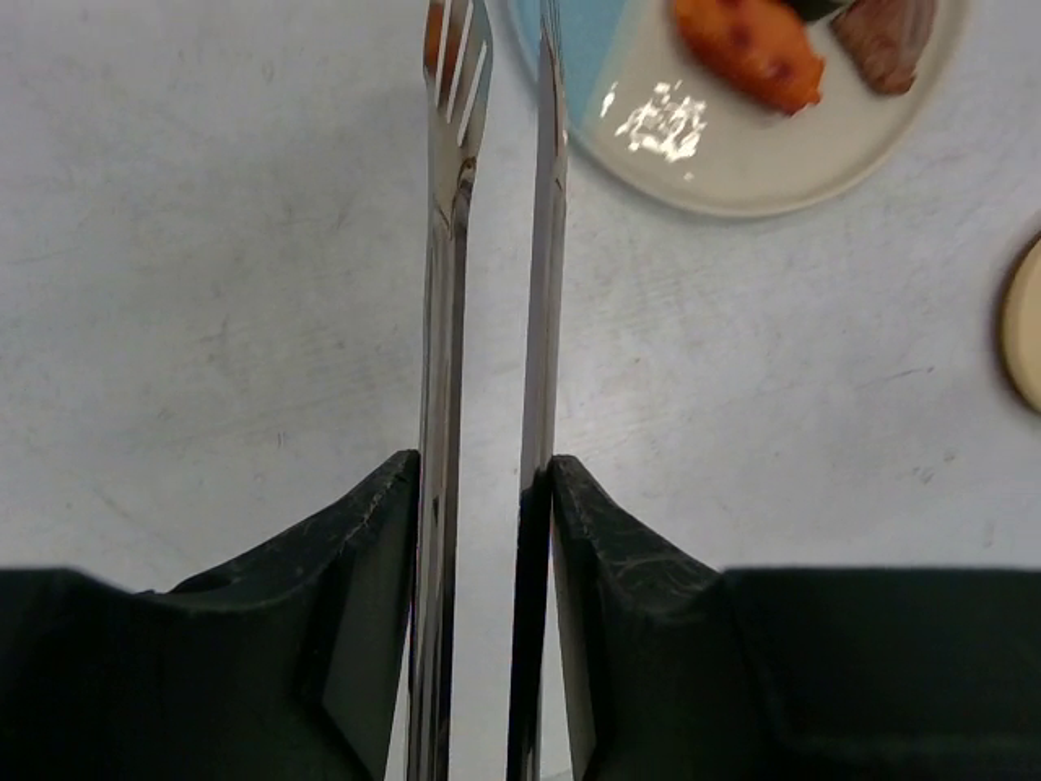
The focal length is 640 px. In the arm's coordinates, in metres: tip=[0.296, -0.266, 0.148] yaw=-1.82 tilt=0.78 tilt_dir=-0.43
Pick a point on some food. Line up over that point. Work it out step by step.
Food: pixel (753, 41)
Going straight down, the gripper lands at: (445, 396)
Offset right in the picture: about 0.122 m
Offset up in the picture: about 0.146 m
Picture right, in the arm's axes = (cos(yaw), sin(yaw)) = (cos(-1.82), sin(-1.82)) = (-0.247, -0.969)
Picture up, in the arm's axes = (-sin(yaw), cos(yaw)) = (0.969, -0.247)
Move = offset right * picture right + offset up * picture up = 0.122 * (-0.247, -0.969) + 0.146 * (0.969, -0.247) = (0.111, -0.154) m
Target = tip + move = (0.296, -0.266) + (0.111, -0.154) = (0.407, -0.420) m
Distance to move = sqrt(0.111^2 + (-0.154)^2) = 0.190 m
Already lined up (within 0.02 m)? 0.190 >= 0.02, so no
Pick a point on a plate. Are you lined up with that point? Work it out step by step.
Plate: pixel (653, 114)
Going straight down, the gripper lands at: (445, 396)
Offset right in the picture: about 0.089 m
Offset up in the picture: about 0.122 m
Picture right, in the arm's axes = (cos(yaw), sin(yaw)) = (cos(-1.82), sin(-1.82)) = (-0.247, -0.969)
Picture up, in the arm's axes = (-sin(yaw), cos(yaw)) = (0.969, -0.247)
Move = offset right * picture right + offset up * picture up = 0.089 * (-0.247, -0.969) + 0.122 * (0.969, -0.247) = (0.096, -0.116) m
Target = tip + move = (0.296, -0.266) + (0.096, -0.116) = (0.392, -0.382) m
Distance to move = sqrt(0.096^2 + (-0.116)^2) = 0.151 m
Lined up (within 0.02 m)? 0.151 >= 0.02, so no
